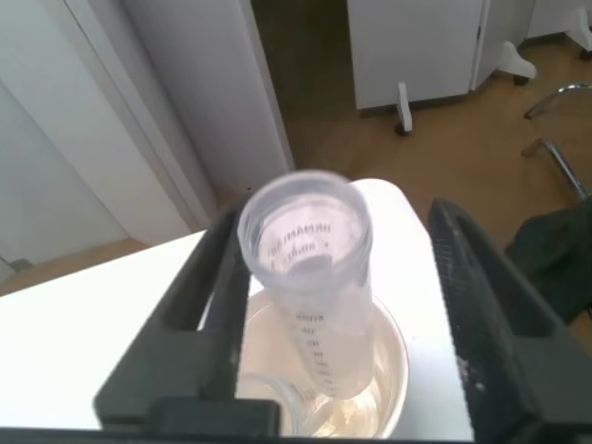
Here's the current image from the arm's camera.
Quick one: depth of the spot at pixel <328, 36>?
Answer:
Approximately 187.2 cm.
From where the camera stands, is the spot at pixel <482, 68> or the spot at pixel <178, 181> closer?
Answer:
Going with the spot at pixel <178, 181>.
Check which of the spot at pixel <0, 130> and the spot at pixel <481, 101> is farther from the camera.
Answer:
The more distant is the spot at pixel <481, 101>.
How far away does the spot at pixel <53, 143> sit from the point where this was shot?
Answer:
That's 105.4 cm.
So how far away from us is the spot at pixel <241, 162> in this picture?
Answer:
It's roughly 116.5 cm from the lens.
Please compute the straight-line distance between the spot at pixel <241, 162> and the spot at pixel <53, 143>.
Answer:
Straight line: 48.3 cm.
Estimate, in the real 3D scene, the distance from the spot at pixel <482, 68> to the spot at pixel <328, 36>.
Answer:
Just about 79.9 cm.
